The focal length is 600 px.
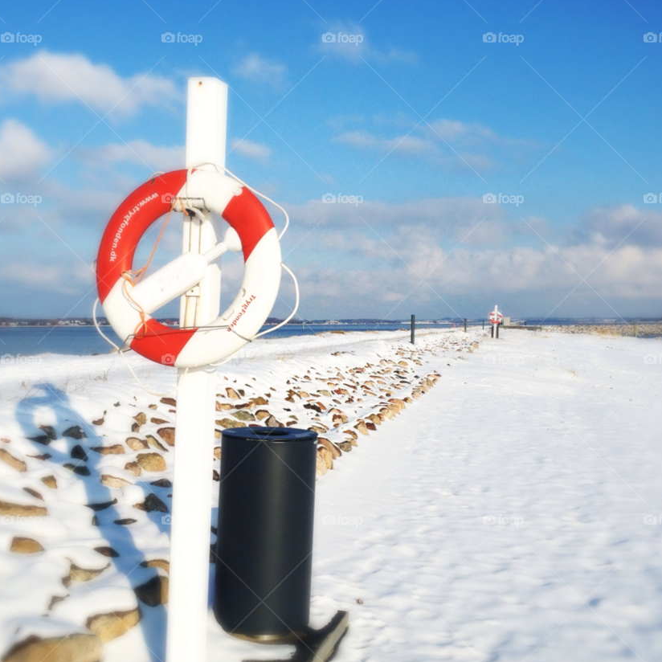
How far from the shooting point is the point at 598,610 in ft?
8.96

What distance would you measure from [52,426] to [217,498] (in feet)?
3.99

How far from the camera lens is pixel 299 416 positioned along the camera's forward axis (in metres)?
6.11

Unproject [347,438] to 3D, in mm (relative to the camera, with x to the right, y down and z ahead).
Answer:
(150, 983, 5488)

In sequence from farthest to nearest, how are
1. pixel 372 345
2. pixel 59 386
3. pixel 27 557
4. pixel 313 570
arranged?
pixel 372 345 > pixel 59 386 > pixel 313 570 > pixel 27 557

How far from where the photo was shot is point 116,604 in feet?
7.76

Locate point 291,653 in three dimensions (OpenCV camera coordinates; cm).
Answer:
(-16, 127, 234)

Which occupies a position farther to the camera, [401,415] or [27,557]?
[401,415]

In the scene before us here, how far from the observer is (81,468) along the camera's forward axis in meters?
3.59

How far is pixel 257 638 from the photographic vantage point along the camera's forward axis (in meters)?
2.42

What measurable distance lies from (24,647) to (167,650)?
46 centimetres

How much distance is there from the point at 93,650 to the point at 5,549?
0.74m

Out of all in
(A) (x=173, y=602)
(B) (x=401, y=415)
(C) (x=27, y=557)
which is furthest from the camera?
(B) (x=401, y=415)

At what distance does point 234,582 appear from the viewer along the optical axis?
2.43 metres

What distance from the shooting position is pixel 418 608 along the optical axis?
8.96 ft

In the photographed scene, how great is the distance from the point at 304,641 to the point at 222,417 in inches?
118

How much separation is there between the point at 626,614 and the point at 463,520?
119 cm

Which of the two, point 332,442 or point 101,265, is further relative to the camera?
point 332,442

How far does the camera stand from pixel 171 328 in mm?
2182

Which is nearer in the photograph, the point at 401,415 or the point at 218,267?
the point at 218,267

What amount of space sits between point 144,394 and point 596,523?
12.0ft

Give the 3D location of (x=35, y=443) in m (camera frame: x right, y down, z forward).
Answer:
(-1.82, 0.70, 3.69)

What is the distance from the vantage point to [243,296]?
2124 mm
